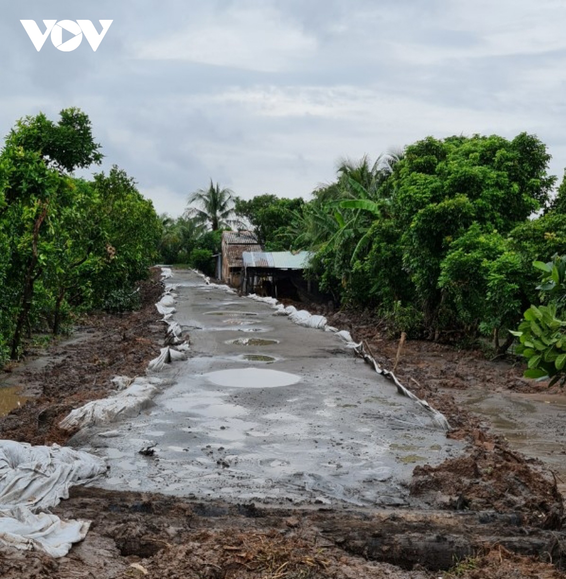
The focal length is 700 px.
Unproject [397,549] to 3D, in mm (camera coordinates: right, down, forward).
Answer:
(979, 2213, 5930)

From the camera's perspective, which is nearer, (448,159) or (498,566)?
(498,566)

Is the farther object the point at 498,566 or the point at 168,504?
the point at 168,504

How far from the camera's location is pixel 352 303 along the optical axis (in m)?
30.5

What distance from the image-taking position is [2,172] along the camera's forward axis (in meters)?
12.7

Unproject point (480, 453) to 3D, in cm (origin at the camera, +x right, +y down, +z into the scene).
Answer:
(246, 204, 865)

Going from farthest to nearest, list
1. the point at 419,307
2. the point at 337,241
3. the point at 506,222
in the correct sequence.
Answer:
the point at 337,241, the point at 419,307, the point at 506,222

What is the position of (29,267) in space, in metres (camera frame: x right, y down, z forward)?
(-5.59, -0.48, 15.33)

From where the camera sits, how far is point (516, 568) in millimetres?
5387

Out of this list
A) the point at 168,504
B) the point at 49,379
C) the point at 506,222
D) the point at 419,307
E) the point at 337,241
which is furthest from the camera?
the point at 337,241

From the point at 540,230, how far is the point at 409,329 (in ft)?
24.1

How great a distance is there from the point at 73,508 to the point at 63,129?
1610 centimetres

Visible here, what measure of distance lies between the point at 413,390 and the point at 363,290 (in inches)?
564

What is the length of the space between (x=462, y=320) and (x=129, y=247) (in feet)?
50.0

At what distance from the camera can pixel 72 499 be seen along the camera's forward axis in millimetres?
6887

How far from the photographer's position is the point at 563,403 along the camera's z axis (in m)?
13.6

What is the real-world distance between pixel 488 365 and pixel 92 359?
405 inches

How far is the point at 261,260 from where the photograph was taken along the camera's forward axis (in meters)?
39.5

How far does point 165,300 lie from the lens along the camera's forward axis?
33938 millimetres

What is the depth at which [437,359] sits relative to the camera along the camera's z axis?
19.4m

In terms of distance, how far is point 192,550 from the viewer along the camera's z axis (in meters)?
5.44

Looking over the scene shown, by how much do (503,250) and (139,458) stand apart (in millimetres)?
11579

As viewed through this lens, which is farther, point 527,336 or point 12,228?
point 12,228
